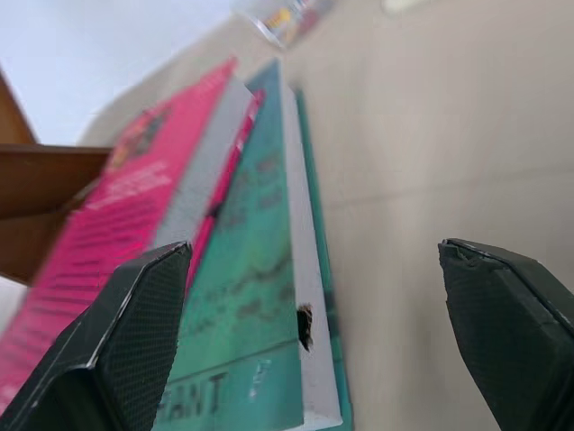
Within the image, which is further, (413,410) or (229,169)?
(229,169)

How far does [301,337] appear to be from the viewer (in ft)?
0.399

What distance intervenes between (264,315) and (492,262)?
0.269 ft

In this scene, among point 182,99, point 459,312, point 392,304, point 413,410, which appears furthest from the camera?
point 182,99

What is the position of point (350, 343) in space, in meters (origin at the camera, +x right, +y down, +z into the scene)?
(0.025, 0.049, 0.136)

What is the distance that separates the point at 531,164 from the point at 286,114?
13.3 centimetres

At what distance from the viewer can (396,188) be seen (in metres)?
0.165

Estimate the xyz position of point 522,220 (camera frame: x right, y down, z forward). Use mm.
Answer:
(83, 2, 125)

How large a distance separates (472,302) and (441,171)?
0.284ft

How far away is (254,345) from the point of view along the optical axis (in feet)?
0.418

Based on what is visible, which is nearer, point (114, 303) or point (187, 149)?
point (114, 303)

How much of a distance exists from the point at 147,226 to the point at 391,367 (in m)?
0.127

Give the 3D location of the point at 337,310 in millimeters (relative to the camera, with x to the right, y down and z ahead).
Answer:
(21, 39, 147)

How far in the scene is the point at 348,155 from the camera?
0.641ft

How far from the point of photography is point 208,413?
12.3 centimetres

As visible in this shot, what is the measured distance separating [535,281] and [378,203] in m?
0.100

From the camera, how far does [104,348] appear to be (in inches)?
2.25

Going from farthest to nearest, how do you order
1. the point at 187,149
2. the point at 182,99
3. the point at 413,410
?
the point at 182,99
the point at 187,149
the point at 413,410

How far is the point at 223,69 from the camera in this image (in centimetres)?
23.1

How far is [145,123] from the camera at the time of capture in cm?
28.4

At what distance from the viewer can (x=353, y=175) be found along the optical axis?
0.607 ft

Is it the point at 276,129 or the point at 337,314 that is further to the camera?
the point at 276,129

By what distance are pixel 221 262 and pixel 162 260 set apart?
0.286 ft
